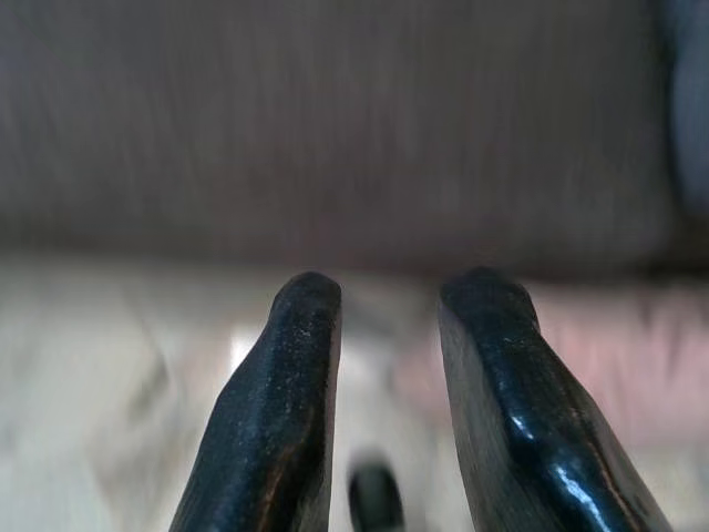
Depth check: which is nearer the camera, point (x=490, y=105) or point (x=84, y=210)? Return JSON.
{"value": "point (x=490, y=105)"}
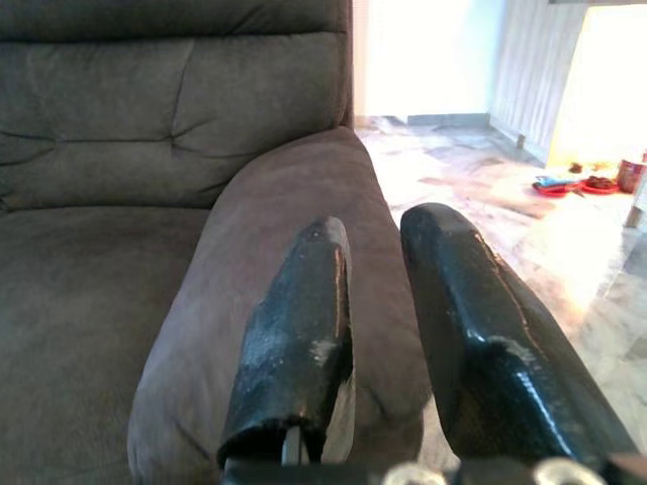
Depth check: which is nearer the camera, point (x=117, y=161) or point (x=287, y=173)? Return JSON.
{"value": "point (x=287, y=173)"}
